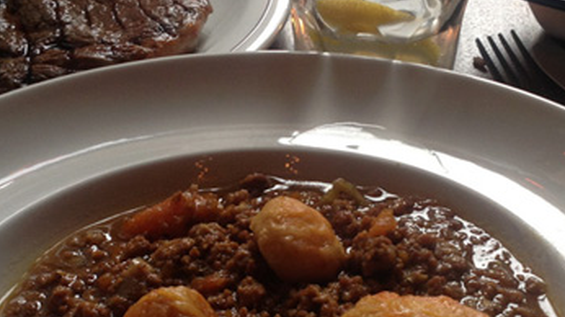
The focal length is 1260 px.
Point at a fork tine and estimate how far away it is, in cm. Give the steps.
Pixel: (526, 64)
Endpoints: (502, 35), (547, 92)
Span in pixels = sqrt((547 - 502)^2 + (92 - 35)^2) = 73 px
Real span: about 3.1 cm
Distance from the camera = focal length * real span / span in pixels = 1260 * 3.1 / 73 = 53.5 cm
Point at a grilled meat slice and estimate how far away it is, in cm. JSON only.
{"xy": [85, 23], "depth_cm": 55.2}
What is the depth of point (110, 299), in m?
0.431
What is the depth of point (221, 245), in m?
0.445
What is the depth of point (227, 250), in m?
0.446
